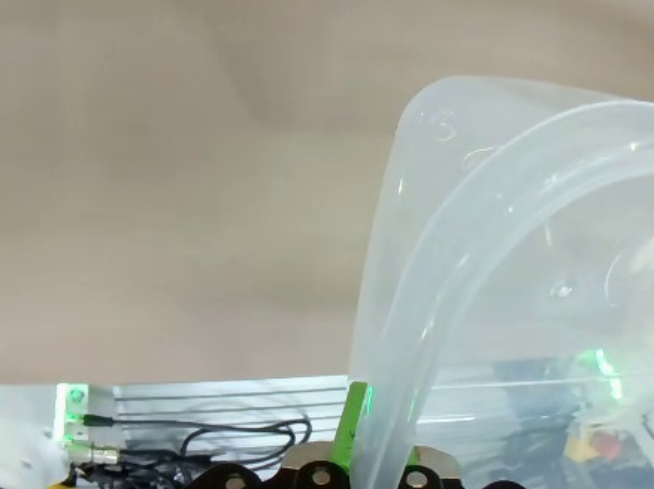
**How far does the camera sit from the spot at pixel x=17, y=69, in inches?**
The camera is separated from the spot at pixel x=17, y=69 by 8.9 inches.

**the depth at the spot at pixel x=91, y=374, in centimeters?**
The range from the camera to the spot at pixel x=91, y=374 is 35.8 centimeters.

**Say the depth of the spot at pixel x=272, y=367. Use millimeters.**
The camera sees the spot at pixel x=272, y=367 at a depth of 390 millimeters.

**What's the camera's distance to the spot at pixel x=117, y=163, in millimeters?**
In this image, the depth of the spot at pixel x=117, y=163 is roughly 270 millimeters.

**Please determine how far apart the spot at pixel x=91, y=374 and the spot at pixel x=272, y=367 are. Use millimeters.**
The Euclidean distance from the spot at pixel x=91, y=374 to the spot at pixel x=272, y=367 measures 134 millimeters.

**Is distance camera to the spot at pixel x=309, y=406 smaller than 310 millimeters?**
No.

